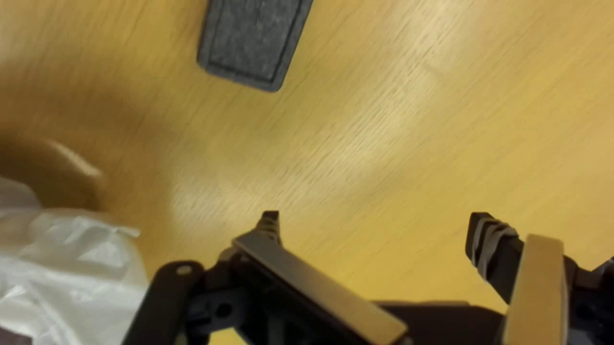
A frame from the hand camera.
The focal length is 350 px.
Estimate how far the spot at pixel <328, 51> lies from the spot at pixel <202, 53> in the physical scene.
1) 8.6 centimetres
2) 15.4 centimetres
1
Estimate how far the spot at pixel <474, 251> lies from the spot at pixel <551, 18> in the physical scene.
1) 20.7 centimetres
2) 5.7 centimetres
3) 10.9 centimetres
1
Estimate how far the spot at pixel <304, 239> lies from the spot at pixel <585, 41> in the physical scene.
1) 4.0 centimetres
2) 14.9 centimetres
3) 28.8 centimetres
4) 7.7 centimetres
3
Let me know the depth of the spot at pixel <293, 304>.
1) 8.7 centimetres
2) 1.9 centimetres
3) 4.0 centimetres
1
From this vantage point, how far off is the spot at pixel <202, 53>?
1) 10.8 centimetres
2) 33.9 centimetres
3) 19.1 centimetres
3
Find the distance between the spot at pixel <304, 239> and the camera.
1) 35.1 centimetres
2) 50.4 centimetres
1
